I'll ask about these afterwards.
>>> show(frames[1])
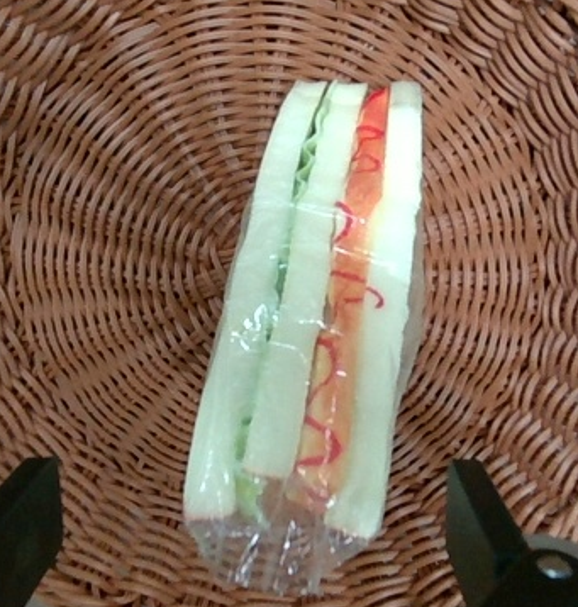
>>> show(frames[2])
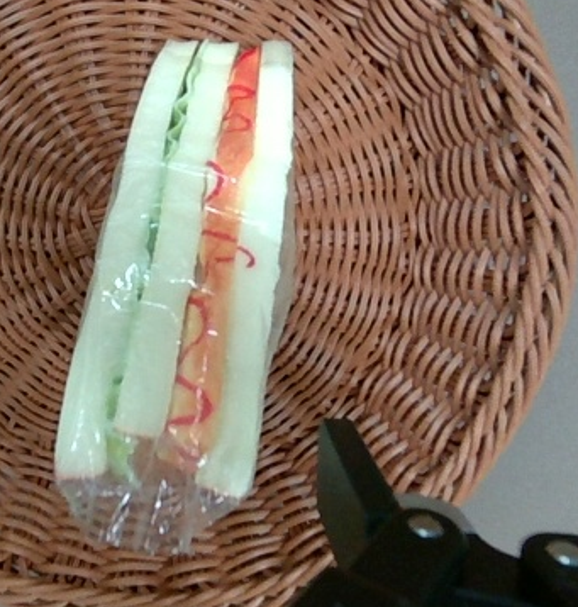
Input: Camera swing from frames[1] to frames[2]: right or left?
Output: right
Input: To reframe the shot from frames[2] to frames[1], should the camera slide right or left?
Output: left
